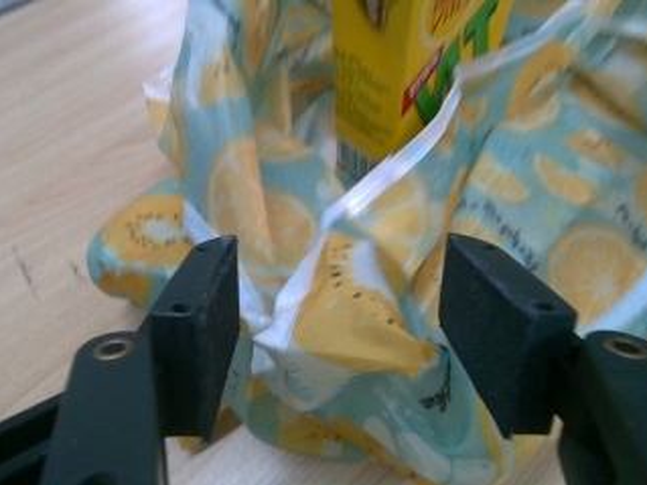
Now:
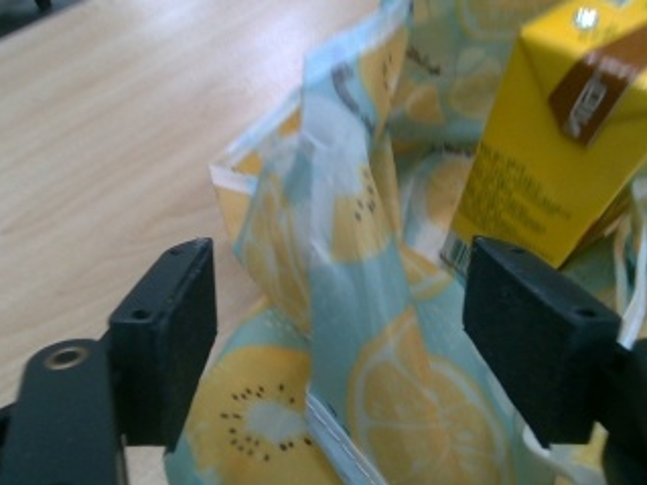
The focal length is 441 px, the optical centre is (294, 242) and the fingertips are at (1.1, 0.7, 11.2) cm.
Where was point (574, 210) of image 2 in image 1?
[391, 83]
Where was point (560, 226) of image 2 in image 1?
[388, 101]
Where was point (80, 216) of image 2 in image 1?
[50, 148]
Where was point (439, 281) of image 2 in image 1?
[307, 152]
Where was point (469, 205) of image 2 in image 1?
[339, 105]
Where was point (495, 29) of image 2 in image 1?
out of view
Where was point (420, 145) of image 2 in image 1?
[324, 80]
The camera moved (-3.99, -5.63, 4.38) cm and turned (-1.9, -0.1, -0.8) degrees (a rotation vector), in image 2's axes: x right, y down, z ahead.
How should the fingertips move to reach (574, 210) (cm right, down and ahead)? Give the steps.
Same point in image 1: (391, 83)
Lens distortion: small
Corrected for the turn = (391, 83) rotated by (1.9, 0.1, 0.8) degrees = (395, 68)
Disparity in x = 395 - 574 = -179 px
Pixels from centre = 395 - 294 = 101 px
Depth = (focal length * move right - pixels from centre * move ahead) / disparity = (441 * (-3.99) - 101 * 4.38) / (-179) = (-1759.59 - 442.38) / (-179) = -2201.97 / (-179) = 12.3 cm
Right of the camera = (x - centre x) * depth / focal length = (574 - 294) * 12.3 / 441 = 7.8 cm
Down from the camera = (y - centre y) * depth / focal length = (210 - 242) * 12.3 / 441 = -0.9 cm
From the fingertips = (right, down, depth) - fingertips = (7.8, -0.9, 12.3) - (1.1, 0.7, 11.2) = (6.7, -1.6, 1.1) cm
Between the fingers? no
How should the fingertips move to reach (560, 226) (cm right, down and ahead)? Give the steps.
Same point in image 1: (388, 101)
Lens distortion: small
Corrected for the turn = (388, 101) rotated by (1.9, 0.1, 0.8) degrees = (392, 86)
Disparity in x = 392 - 560 = -168 px
Pixels from centre = 392 - 294 = 98 px
Depth = (focal length * move right - pixels from centre * move ahead) / disparity = (441 * (-3.99) - 98 * 4.38) / (-168) = (-1759.59 - 429.24) / (-168) = -2188.83 / (-168) = 13.0 cm
Right of the camera = (x - centre x) * depth / focal length = (560 - 294) * 13.0 / 441 = 7.8 cm
Down from the camera = (y - centre y) * depth / focal length = (226 - 242) * 13.0 / 441 = -0.5 cm
From the fingertips = (right, down, depth) - fingertips = (7.8, -0.5, 13.0) - (1.1, 0.7, 11.2) = (6.7, -1.2, 1.8) cm
Between the fingers? no
